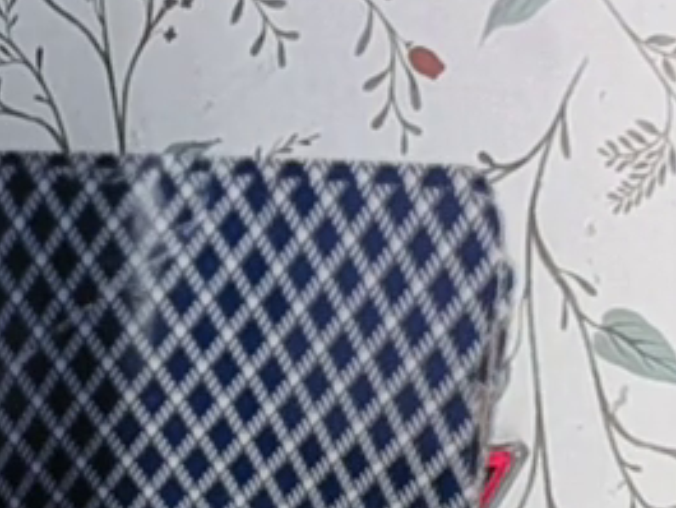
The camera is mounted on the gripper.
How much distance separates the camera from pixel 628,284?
22.7 centimetres
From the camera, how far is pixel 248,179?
6.3 centimetres
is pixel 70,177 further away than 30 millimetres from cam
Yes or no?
yes
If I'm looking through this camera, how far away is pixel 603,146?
22.6 centimetres
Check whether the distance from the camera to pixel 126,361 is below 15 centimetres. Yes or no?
yes
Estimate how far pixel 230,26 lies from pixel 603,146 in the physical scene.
10.8 centimetres
